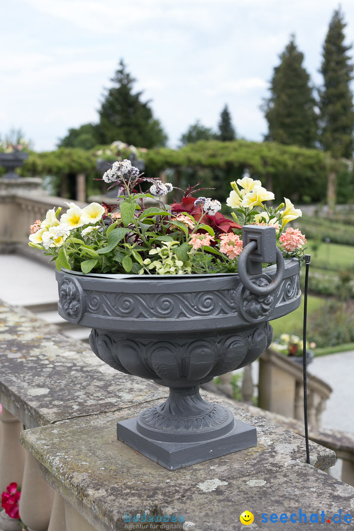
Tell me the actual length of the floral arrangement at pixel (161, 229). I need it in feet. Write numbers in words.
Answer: Two feet.
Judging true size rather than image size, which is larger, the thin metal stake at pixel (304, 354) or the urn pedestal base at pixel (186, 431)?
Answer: The thin metal stake.
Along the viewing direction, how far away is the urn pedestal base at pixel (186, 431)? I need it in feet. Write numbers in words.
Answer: Seven feet.
